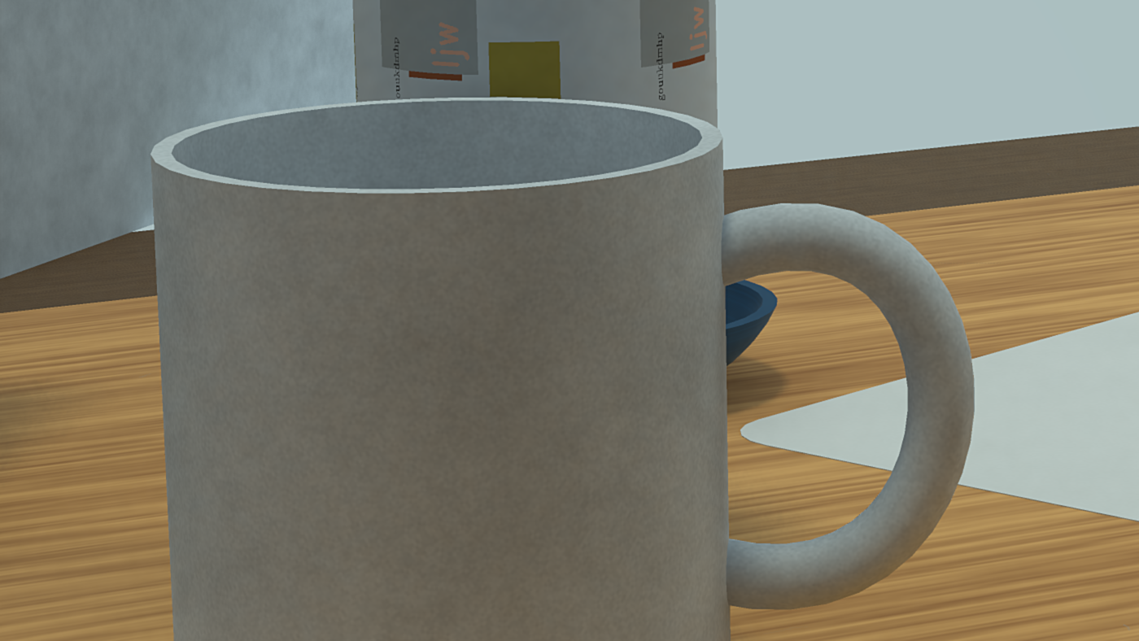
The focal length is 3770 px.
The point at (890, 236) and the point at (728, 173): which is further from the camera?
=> point at (728, 173)
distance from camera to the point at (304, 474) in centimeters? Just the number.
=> 52.6
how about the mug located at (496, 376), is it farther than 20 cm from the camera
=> Yep
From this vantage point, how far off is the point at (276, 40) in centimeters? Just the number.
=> 564.1
